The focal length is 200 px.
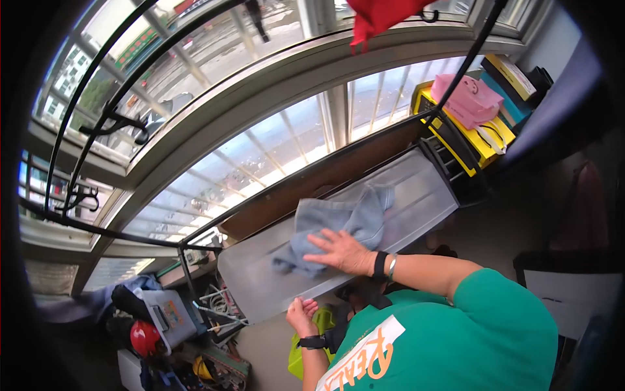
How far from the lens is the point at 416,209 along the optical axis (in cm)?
59.4

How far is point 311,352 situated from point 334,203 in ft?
1.31

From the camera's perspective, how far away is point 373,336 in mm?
229

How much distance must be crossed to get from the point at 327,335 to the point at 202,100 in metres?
0.56

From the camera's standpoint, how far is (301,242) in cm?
46.7

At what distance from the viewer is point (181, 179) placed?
0.53 meters

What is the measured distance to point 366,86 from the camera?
134.9 centimetres

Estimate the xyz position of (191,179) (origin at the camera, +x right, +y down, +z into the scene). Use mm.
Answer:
(-436, -79, 546)

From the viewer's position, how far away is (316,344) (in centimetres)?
38.6

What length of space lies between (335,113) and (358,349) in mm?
551

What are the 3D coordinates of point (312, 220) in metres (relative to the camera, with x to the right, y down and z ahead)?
(-0.034, 0.047, 0.542)

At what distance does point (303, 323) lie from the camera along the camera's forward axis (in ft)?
1.41

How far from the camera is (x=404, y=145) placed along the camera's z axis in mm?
634

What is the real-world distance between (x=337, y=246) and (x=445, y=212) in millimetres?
344

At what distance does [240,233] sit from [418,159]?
2.159 feet

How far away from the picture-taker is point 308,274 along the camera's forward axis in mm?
495

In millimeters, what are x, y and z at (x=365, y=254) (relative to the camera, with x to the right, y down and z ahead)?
(90, 113, 431)
